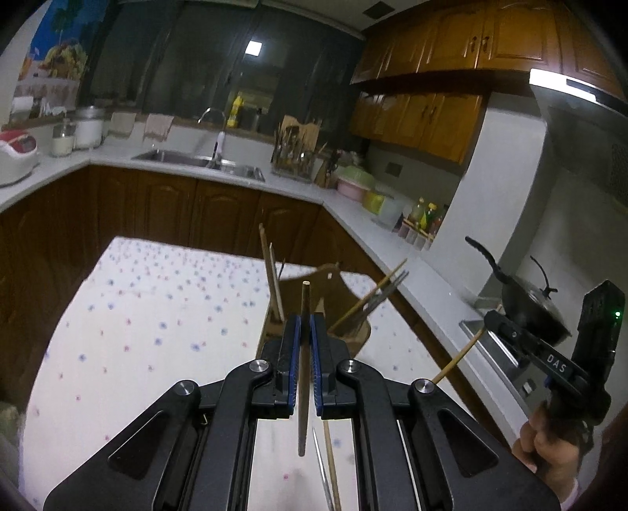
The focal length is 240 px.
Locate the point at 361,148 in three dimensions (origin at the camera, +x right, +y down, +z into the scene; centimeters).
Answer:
(51.8, -96.5, 193.4)

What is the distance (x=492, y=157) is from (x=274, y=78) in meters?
1.623

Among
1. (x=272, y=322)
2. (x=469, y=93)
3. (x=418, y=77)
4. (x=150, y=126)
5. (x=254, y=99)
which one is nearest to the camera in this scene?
(x=272, y=322)

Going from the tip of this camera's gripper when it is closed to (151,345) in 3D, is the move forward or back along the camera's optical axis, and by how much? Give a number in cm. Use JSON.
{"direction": "forward", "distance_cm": 18.2}

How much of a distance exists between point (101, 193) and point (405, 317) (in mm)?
1578

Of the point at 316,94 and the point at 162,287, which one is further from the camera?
the point at 316,94

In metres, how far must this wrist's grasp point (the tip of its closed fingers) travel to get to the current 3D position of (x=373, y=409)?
0.079

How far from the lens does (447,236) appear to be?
2.933ft

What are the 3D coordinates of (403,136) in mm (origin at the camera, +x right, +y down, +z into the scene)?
(566, -681, 1146)

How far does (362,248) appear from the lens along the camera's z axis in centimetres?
95.0

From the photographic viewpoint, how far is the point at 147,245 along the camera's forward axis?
0.531 meters

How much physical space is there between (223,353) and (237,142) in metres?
1.575

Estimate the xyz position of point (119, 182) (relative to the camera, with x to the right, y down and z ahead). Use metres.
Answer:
(-0.999, -0.413, 0.994)

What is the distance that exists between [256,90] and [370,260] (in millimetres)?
1559

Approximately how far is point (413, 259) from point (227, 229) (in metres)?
0.975

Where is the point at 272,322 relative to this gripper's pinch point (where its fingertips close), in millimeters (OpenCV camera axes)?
(-38, 47, 174)

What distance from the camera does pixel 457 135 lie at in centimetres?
80.0

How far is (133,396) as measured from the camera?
0.747 ft

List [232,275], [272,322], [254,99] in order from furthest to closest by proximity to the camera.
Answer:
[254,99] > [232,275] > [272,322]

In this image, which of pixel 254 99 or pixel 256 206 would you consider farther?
pixel 254 99

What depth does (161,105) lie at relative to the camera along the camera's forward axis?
4.455ft

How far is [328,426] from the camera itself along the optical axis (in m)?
0.297

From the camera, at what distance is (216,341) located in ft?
1.234

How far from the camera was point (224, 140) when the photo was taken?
4.966 feet

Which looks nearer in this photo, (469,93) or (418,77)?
(469,93)

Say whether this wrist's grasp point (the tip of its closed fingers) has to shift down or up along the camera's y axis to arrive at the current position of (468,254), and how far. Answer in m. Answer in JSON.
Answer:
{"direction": "up", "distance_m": 0.050}

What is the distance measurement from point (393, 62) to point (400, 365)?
1.590 m
